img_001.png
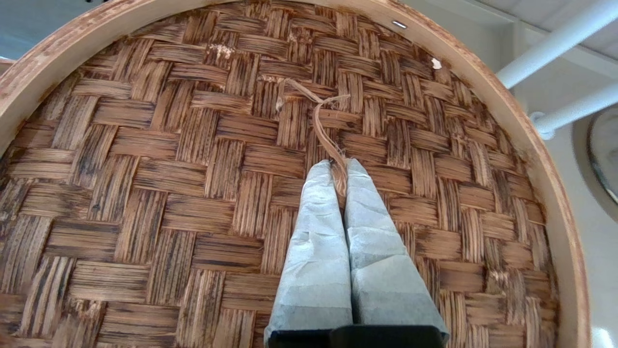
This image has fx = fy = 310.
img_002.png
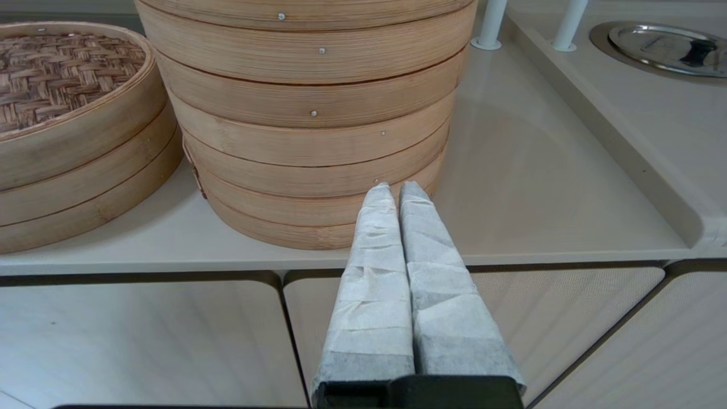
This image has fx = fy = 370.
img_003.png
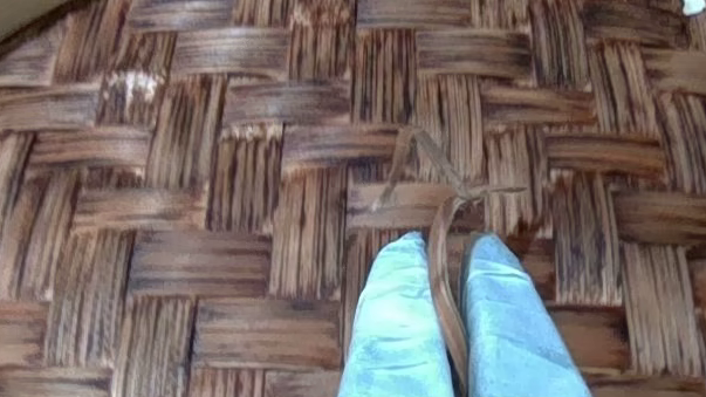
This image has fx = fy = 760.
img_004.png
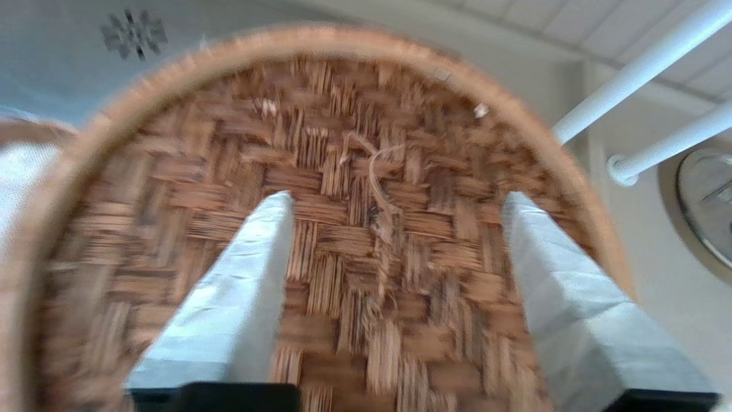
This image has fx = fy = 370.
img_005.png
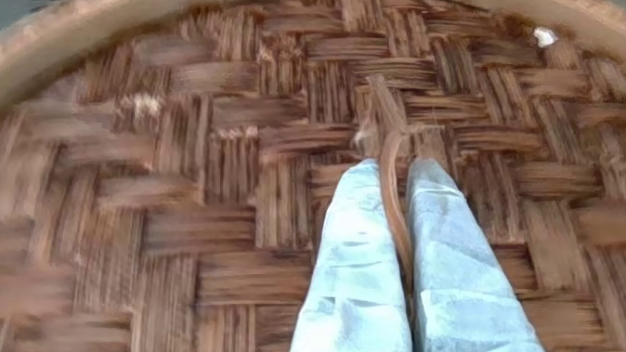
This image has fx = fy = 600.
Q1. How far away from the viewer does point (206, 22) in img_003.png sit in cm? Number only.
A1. 17.6

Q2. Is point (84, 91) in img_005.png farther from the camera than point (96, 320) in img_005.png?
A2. Yes

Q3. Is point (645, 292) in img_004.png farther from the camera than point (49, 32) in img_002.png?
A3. Yes

